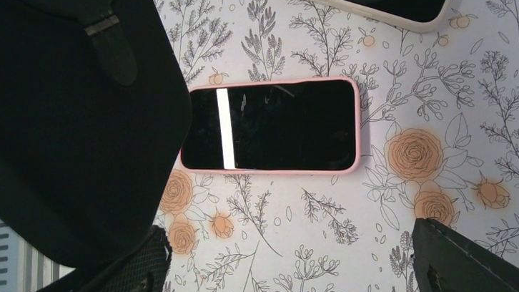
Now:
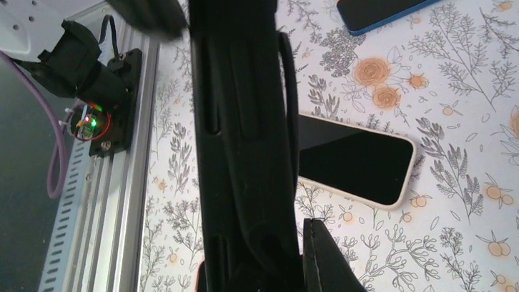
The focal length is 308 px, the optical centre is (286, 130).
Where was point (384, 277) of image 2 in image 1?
[407, 106]
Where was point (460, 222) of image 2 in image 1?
[508, 45]
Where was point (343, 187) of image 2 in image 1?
[366, 3]
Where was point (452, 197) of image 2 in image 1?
[503, 15]
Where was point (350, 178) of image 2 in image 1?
out of view
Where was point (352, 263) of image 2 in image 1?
[371, 91]
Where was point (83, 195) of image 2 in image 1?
hidden
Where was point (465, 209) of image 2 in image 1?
[517, 29]
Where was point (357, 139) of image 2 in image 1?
out of view
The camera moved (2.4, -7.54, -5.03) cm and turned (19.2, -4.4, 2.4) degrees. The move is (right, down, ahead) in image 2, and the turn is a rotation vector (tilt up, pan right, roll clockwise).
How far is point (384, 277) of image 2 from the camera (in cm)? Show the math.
Match in image 1: (407, 106)
Lens distortion: small
Corrected for the turn = (407, 106) rotated by (-19.2, 4.4, -2.4) degrees = (440, 206)
Parallax in y = 206 - 277 = -71 px
Pixels from centre = 206 - 130 = 76 px
Depth = (focal length * move down - pixels from centre * move ahead) / parallax = (308 * (-7.54) - 76 * (-5.03)) / (-71) = (-2322.32 - (-382.28)) / (-71) = -1940.04 / (-71) = 27.3 cm
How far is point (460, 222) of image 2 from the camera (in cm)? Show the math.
Match in image 1: (508, 45)
Lens distortion: small
Corrected for the turn = (508, 45) rotated by (-19.2, 4.4, -2.4) degrees = (534, 139)
Parallax in y = 139 - 222 = -83 px
Pixels from centre = 139 - 130 = 9 px
Depth = (focal length * move down - pixels from centre * move ahead) / parallax = (308 * (-7.54) - 9 * (-5.03)) / (-83) = (-2322.32 - (-45.27)) / (-83) = -2277.05 / (-83) = 27.4 cm
